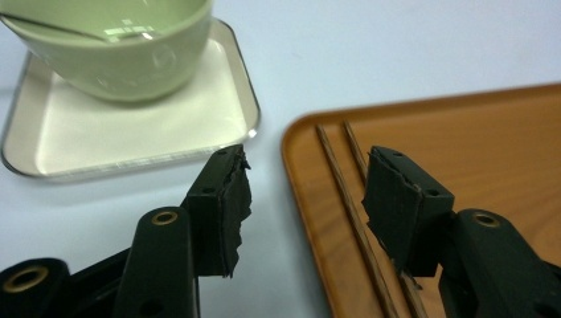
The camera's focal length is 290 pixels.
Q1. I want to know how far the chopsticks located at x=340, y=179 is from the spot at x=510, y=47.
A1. 28.8 cm.

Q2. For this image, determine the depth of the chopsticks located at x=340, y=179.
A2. 18.5 cm.

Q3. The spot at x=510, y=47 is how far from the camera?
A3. 31.7 cm.

